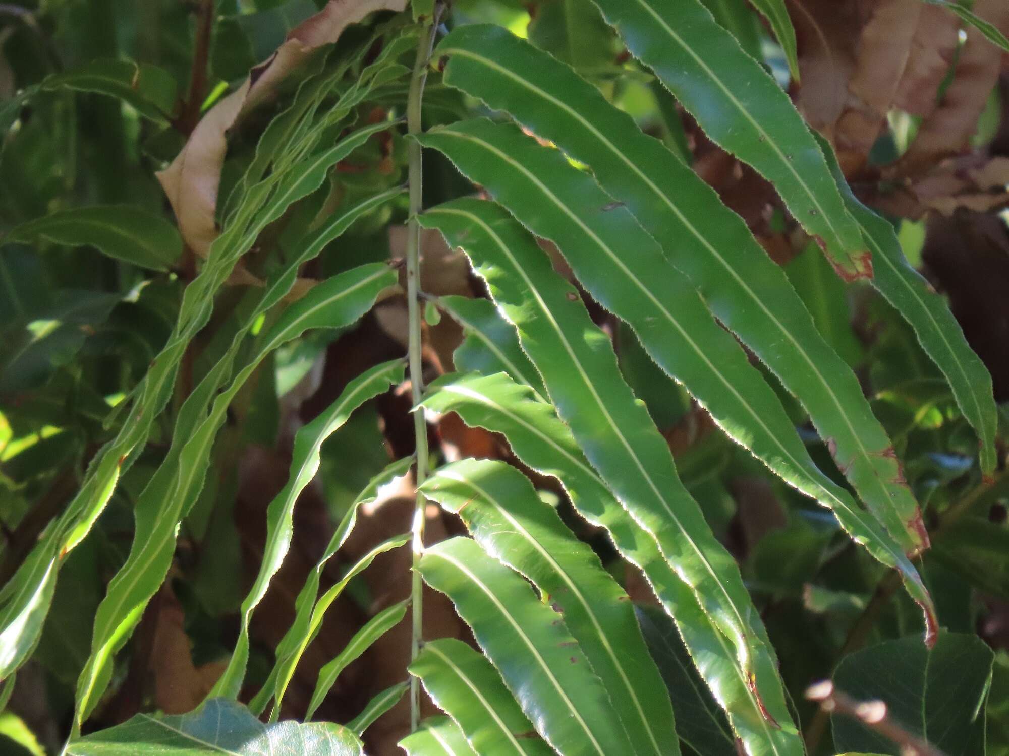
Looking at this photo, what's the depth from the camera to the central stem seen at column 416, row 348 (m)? 0.579 meters
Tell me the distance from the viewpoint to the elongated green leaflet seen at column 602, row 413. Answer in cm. 50.9 centimeters
